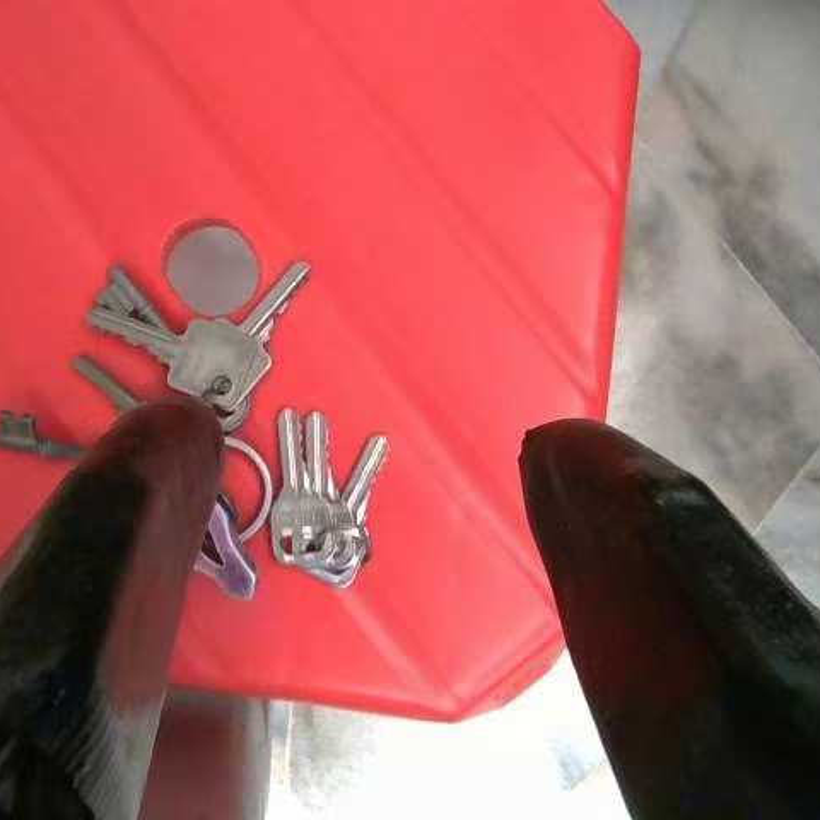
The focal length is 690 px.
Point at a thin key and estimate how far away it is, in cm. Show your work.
Pixel: (258, 323)
Opposite edges: (250, 334), (307, 263)
Size in pixels = √((307 − 250)² + (334 − 263)²) = 91 px
Actual size ≈ 2.7 cm
Depth = focal length × actual size / size in pixels = 690 × 2.7 / 91 = 20.5 cm
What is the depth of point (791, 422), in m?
0.644
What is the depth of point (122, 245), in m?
0.209
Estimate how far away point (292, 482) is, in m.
0.196
